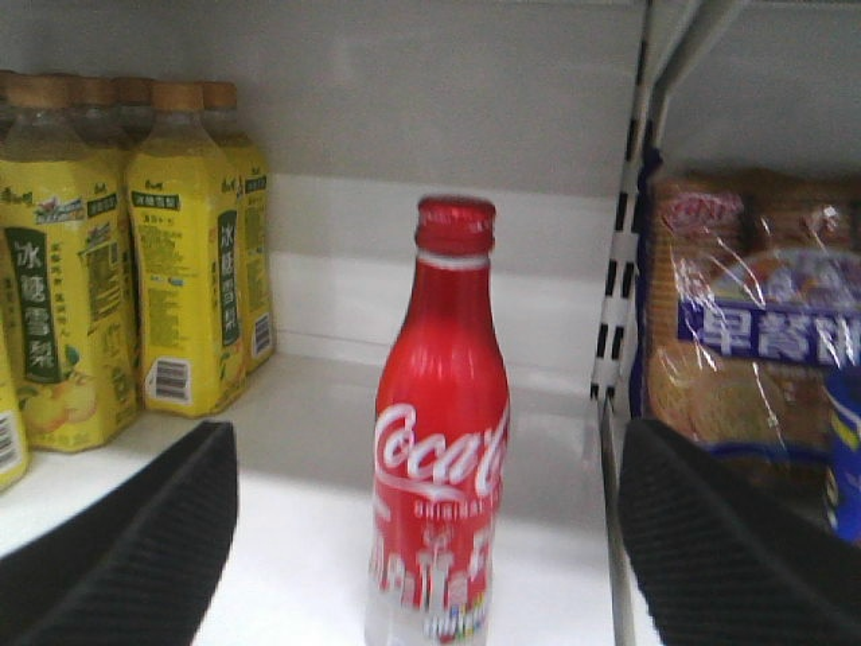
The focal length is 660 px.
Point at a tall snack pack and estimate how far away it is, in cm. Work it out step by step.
Position in the image: (180, 178)
Opposite edges: (179, 84), (191, 416)
Apparent span = sqrt((191 - 179)^2 + (416 - 84)^2) = 332 px
True span: about 21.4 cm
Distance from the camera = focal length * true span / apparent span = 660 * 21.4 / 332 = 42.5 cm
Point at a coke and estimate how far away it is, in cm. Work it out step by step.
Position in the image: (440, 431)
Opposite edges: (377, 419), (508, 425)
Apparent span = sqrt((508 - 377)^2 + (425 - 419)^2) = 131 px
True span: about 4.9 cm
Distance from the camera = focal length * true span / apparent span = 660 * 4.9 / 131 = 24.7 cm
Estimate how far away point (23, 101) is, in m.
0.367
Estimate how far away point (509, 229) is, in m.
0.504
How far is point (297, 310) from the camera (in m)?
0.558
